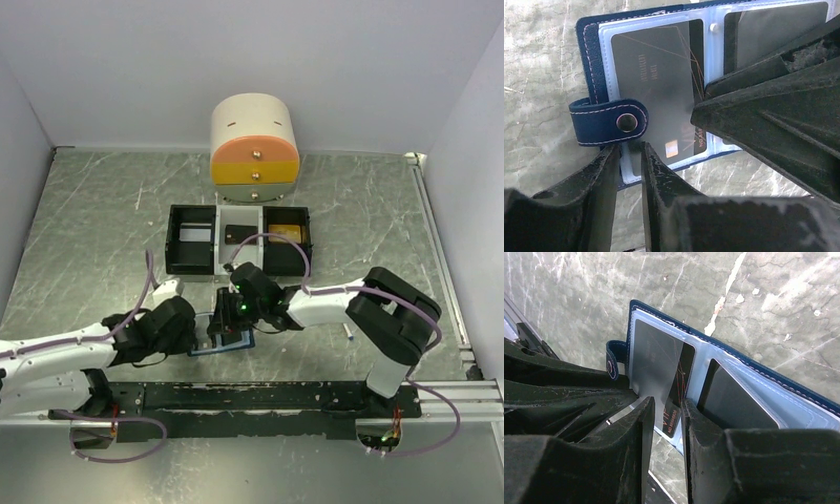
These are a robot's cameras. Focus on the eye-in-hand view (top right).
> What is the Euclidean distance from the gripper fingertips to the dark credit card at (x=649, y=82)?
Looks like 3.9 cm.
